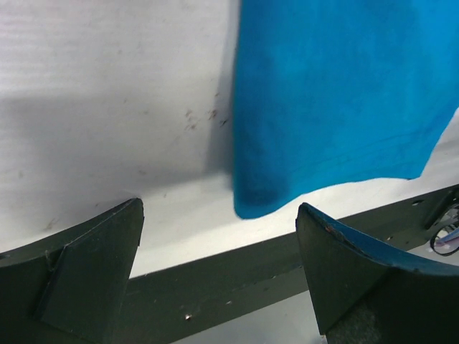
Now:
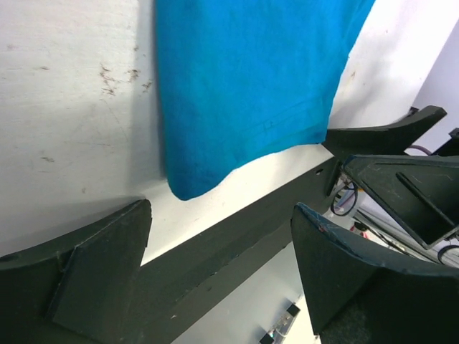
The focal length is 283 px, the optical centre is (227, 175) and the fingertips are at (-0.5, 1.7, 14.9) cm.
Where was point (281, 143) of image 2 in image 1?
[359, 175]
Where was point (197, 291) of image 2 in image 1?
[254, 288]
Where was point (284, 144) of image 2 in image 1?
[363, 176]
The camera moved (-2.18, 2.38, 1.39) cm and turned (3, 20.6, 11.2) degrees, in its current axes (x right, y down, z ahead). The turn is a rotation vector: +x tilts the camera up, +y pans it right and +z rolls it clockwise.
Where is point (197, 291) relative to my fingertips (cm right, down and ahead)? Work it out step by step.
In image 1: (254, 288)
Lens distortion: small
Without the rotation = (254, 288) rotated by (-3, -20.6, -11.2) degrees = (175, 310)
Disparity in x = 175 − 197 = -22 px
Pixels from centre = 175 − 227 = -52 px
Depth = (focal length × move right − pixels from centre × move ahead) / disparity = (283 × (-2.18) − (-52) × 1.39) / (-22) = (-616.94 − (-72.28)) / (-22) = -544.66 / (-22) = 24.8 cm
Right of the camera = (x − centre x) × depth / focal length = (197 − 227) × 24.8 / 283 = -2.6 cm
Down from the camera = (y − centre y) × depth / focal length = (291 − 175) × 24.8 / 283 = 10.2 cm
From the fingertips = (right, down, depth) − fingertips = (-2.6, 10.2, 24.8) − (-0.5, 1.7, 14.9) = (-2.1, 8.5, 9.9) cm
Is that point where the fingertips would close? no
